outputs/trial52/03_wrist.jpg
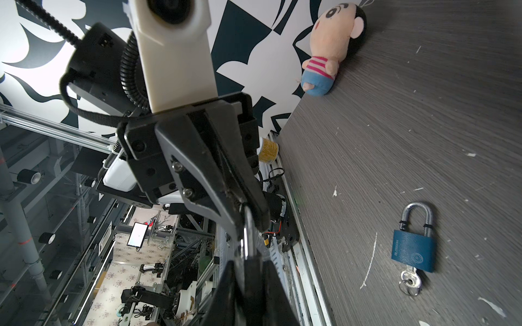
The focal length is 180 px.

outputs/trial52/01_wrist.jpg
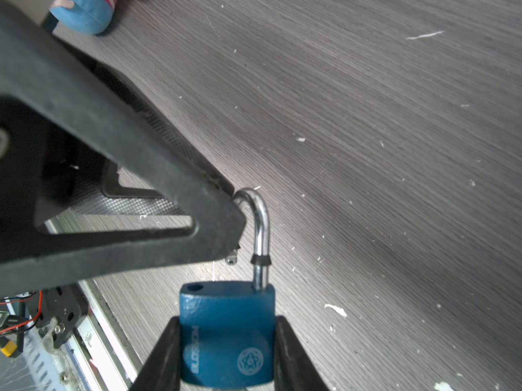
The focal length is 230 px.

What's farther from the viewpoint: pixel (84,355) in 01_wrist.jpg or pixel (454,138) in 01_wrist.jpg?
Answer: pixel (84,355) in 01_wrist.jpg
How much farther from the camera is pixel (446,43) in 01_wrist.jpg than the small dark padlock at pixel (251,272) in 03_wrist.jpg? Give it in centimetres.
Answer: 12.6
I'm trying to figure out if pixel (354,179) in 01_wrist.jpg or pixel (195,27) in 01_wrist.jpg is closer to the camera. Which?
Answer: pixel (354,179) in 01_wrist.jpg
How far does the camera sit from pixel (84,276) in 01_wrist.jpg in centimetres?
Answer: 5.4
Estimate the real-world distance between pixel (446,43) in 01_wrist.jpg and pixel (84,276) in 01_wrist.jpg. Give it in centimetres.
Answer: 26.9
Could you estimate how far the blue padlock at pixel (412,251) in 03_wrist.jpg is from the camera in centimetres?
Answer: 20.8
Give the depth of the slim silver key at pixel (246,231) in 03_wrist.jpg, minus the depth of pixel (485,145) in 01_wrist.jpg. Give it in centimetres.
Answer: -10.6
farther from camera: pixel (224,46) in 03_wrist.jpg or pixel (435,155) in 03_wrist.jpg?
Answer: pixel (224,46) in 03_wrist.jpg
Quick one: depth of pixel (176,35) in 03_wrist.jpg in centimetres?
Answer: 9.3
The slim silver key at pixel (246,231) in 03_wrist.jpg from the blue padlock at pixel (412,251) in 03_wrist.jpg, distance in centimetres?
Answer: 23.8
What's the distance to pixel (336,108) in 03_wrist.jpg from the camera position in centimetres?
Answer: 41.2
